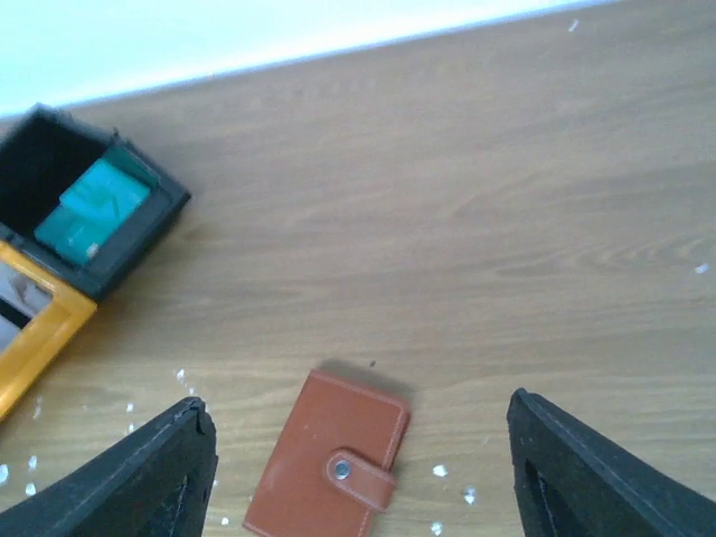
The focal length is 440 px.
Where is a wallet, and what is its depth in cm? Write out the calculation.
Pixel: (327, 480)
Opposite edges: (276, 446), (393, 491)
Size in the image = sqrt((393 - 276)^2 + (491 - 446)^2) = 125 px
True size: about 8.0 cm
Depth = focal length * true size / size in the image = 440 * 8.0 / 125 = 28.2 cm
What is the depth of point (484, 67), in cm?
42.5
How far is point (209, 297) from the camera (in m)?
0.366
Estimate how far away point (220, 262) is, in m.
0.381
